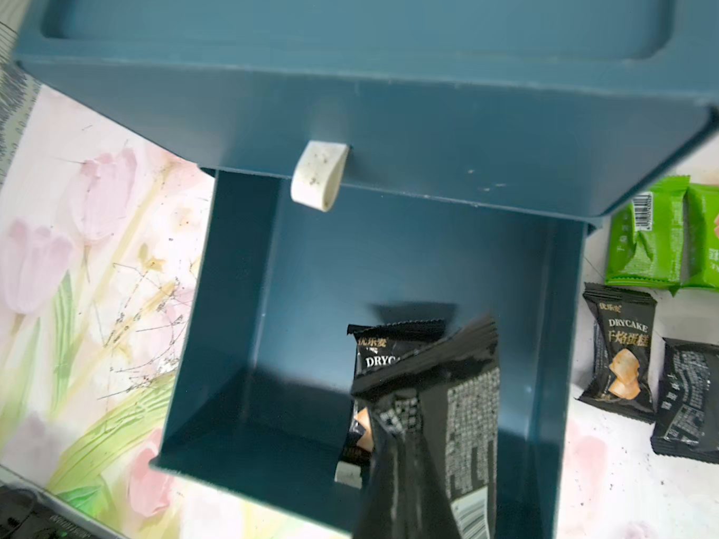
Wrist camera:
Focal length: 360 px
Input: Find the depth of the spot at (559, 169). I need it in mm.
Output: 92 mm
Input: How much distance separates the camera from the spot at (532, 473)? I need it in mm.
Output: 183 mm
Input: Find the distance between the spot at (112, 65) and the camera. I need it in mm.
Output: 106 mm
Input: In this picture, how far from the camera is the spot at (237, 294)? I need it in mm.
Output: 226 mm
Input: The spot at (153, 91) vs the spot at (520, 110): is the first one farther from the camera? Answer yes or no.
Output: yes
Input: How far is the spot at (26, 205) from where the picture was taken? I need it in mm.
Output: 458 mm
